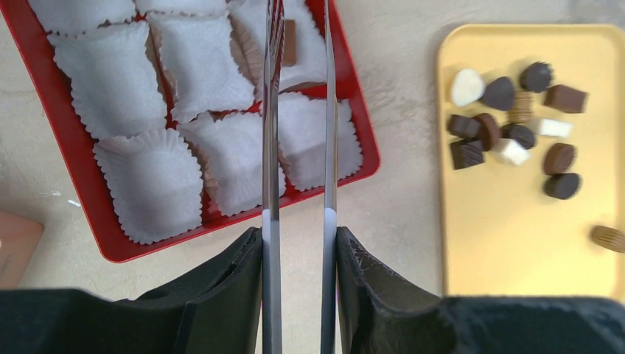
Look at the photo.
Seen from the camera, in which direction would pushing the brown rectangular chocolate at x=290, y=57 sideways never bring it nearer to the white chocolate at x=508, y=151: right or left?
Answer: left
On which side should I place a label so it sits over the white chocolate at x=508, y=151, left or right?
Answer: right
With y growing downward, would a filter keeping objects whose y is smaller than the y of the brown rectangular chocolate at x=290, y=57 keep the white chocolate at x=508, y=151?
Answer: no
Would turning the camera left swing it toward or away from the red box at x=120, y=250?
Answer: toward
